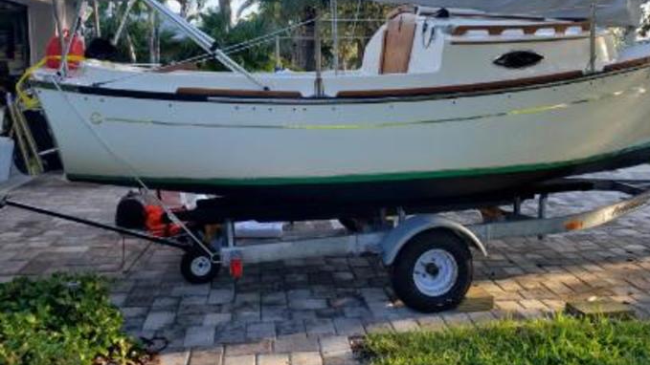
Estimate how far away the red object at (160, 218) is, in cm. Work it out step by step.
Edge pixels: (145, 205), (172, 236)
Real size ≈ 32.9 cm
Size in the image = √((172 - 145)² + (236 - 205)²) = 41 px
Focal length ≈ 700 px
Distance = focal length · real size / size in the image = 700 · 32.9 / 41 = 561.7 cm
